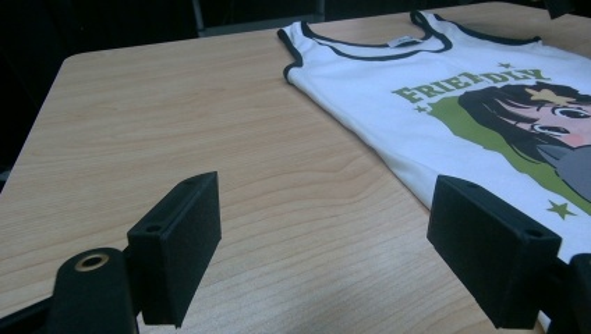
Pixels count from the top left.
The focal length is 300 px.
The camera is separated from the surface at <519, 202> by 17.2 centimeters.
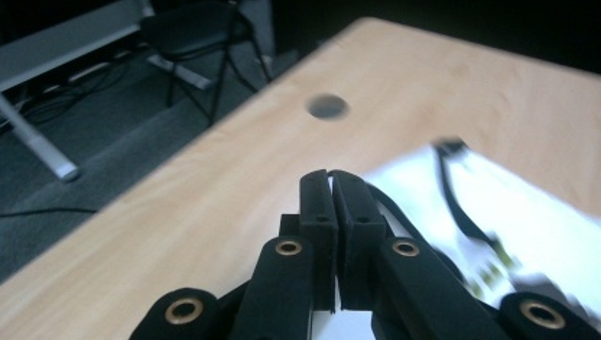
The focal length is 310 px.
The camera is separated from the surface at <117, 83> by 176.4 centimeters.
